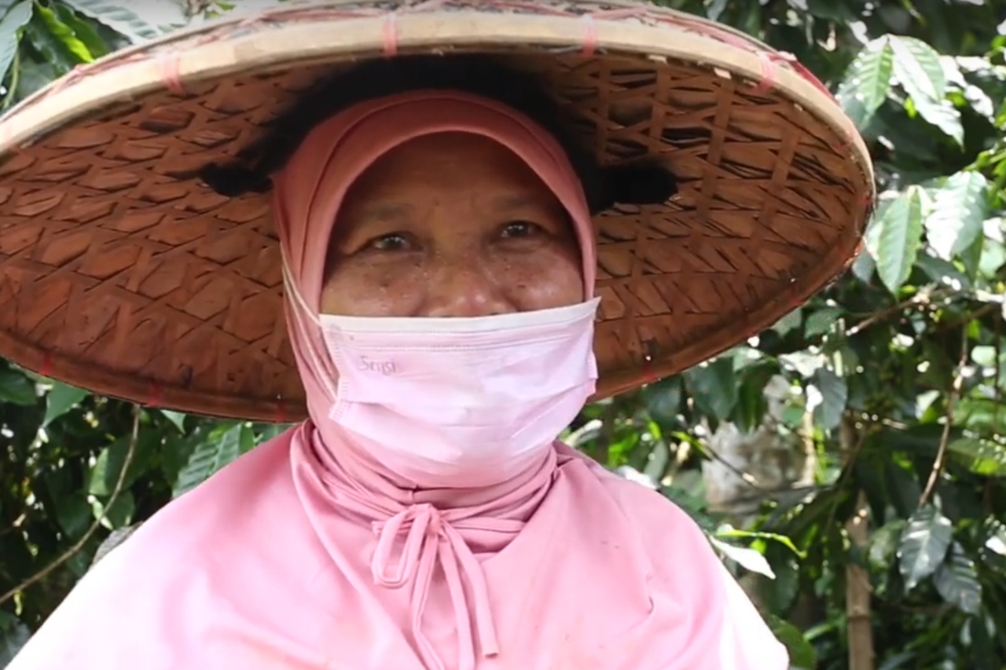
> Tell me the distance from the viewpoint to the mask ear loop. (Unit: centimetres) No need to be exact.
95 cm
